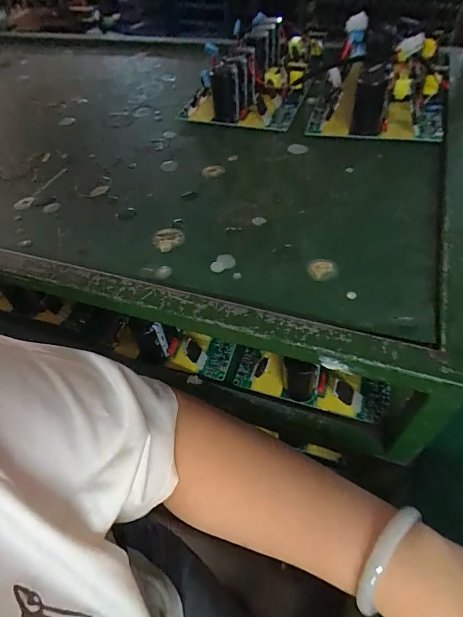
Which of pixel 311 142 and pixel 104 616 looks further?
pixel 311 142

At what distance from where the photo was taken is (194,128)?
1.459ft

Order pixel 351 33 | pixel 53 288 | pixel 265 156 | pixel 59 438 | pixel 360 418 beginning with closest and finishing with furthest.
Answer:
pixel 59 438
pixel 53 288
pixel 360 418
pixel 265 156
pixel 351 33

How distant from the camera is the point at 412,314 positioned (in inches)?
9.86

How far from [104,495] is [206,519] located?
9.3 centimetres

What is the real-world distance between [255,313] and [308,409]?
13.5 centimetres

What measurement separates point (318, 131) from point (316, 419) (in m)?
0.311

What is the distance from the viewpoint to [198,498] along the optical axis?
268 millimetres

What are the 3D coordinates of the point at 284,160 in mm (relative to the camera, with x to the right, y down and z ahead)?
(56, -155, 396)

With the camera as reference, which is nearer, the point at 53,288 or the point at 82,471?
the point at 82,471

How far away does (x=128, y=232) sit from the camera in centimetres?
33.3

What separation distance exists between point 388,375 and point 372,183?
0.694ft

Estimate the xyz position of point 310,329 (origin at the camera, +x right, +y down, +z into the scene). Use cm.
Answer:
(5.0, 1.3, 23.8)

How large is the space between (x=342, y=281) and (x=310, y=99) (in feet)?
1.083

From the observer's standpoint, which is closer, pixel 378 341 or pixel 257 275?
pixel 378 341

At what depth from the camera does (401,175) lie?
0.364 metres

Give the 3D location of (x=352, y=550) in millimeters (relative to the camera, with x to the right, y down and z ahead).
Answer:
(70, 140, 218)

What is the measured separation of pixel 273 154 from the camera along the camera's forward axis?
403 mm

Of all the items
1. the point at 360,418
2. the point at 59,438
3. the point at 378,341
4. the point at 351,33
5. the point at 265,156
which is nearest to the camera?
the point at 59,438

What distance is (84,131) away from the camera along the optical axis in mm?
480

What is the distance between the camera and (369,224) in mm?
319

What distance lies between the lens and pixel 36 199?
369mm

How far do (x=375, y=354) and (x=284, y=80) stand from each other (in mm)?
421
